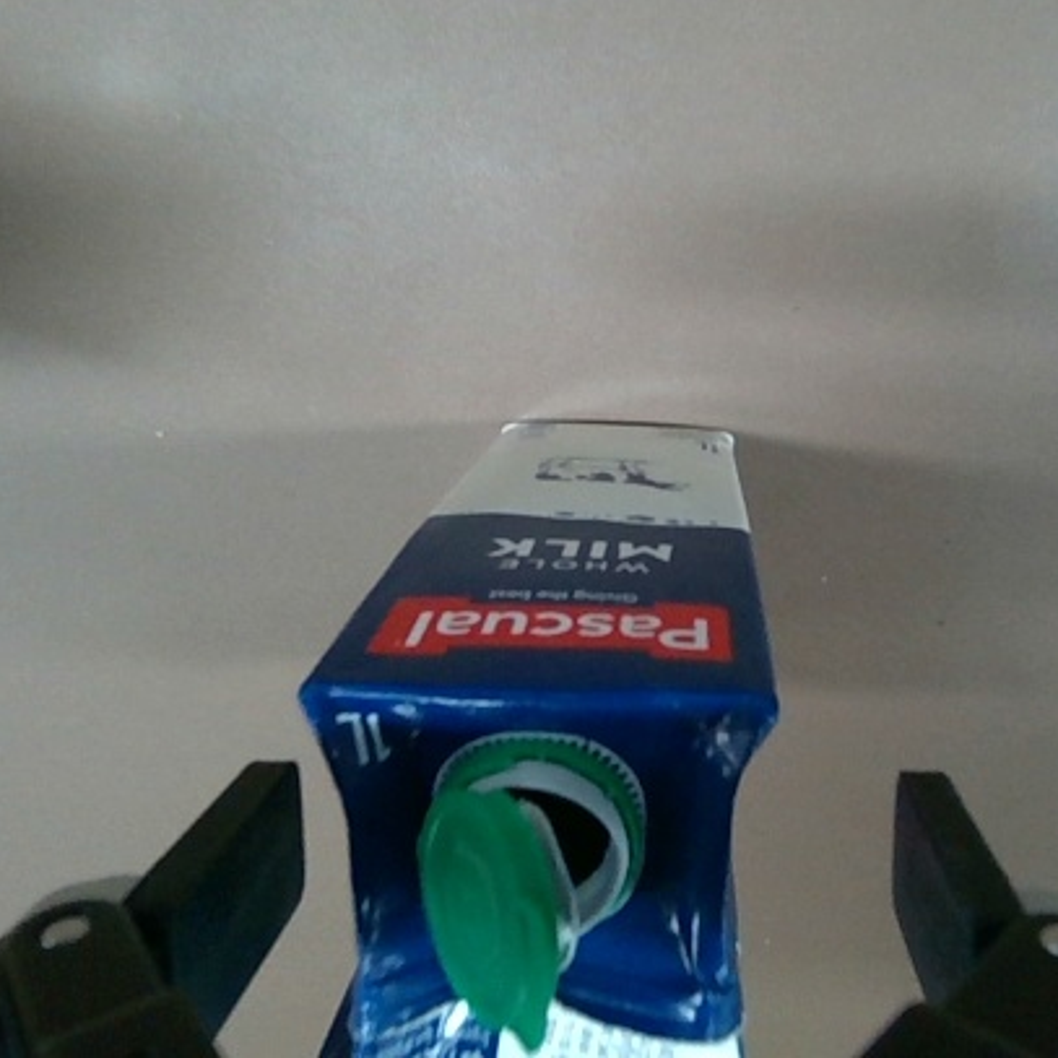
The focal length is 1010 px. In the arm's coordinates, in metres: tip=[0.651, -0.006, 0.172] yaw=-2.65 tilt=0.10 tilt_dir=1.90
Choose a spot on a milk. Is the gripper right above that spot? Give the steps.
Milk: pixel (562, 718)
Where the gripper would land: (599, 826)
Gap right in the image ≈ -0.003 m
Gap up in the image ≈ 0.028 m
Image right, in the arm's axes = (cos(yaw), sin(yaw)) = (cos(-2.65), sin(-2.65)) = (-0.882, -0.472)
Image up, in the arm's axes = (-sin(yaw), cos(yaw)) = (0.472, -0.882)
Move = gap right × image right + gap up × image up = -0.003 × (-0.882, -0.472) + 0.028 × (0.472, -0.882) = (0.016, -0.023) m
New position = tip + move = (0.651, -0.006) + (0.016, -0.023) = (0.667, -0.029) m
Distance to move = √(0.016² + (-0.023)²) = 0.028 m
Lined up (within 0.02 m)? 0.028 ≥ 0.02, so no
